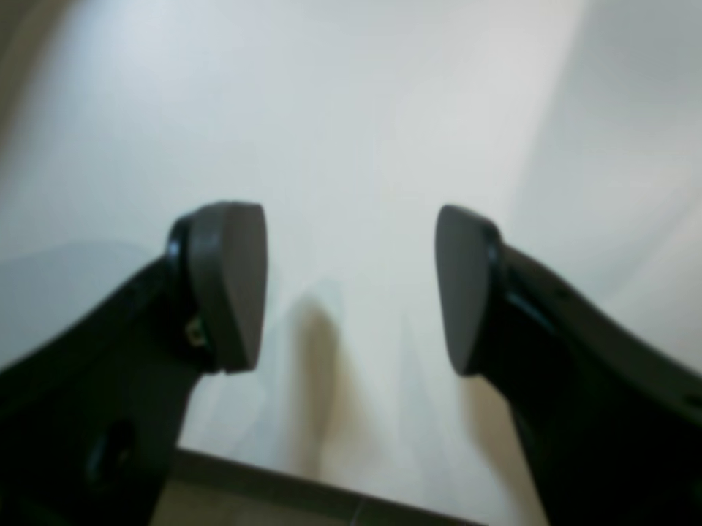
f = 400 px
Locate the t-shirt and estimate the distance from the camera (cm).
I'd need a view that shows the t-shirt, and this one doesn't.
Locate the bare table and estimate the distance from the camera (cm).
(349, 109), 15.1 centimetres
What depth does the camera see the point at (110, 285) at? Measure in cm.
Looking through the camera, the point at (110, 285) is about 14.2 centimetres away.
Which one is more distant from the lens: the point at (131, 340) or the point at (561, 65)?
Of the pair the point at (131, 340) and the point at (561, 65), the one farther out is the point at (561, 65).
